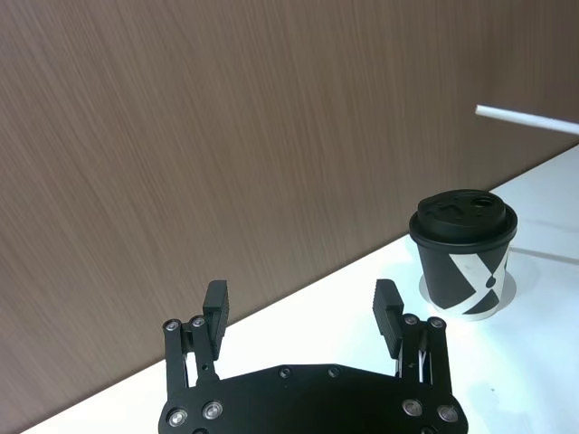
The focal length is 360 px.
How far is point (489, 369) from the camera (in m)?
0.29
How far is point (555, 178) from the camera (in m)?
0.53
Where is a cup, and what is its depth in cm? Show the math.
Location: (463, 230)
Edge pixels: (416, 242), (506, 262)
Span in the image = √((506 - 416)² + (262 - 242)²) = 92 px
Physical span ≈ 7.7 cm
Distance = focal length × physical span / span in the image = 360 × 7.7 / 92 = 30.1 cm
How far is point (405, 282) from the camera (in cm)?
41.2
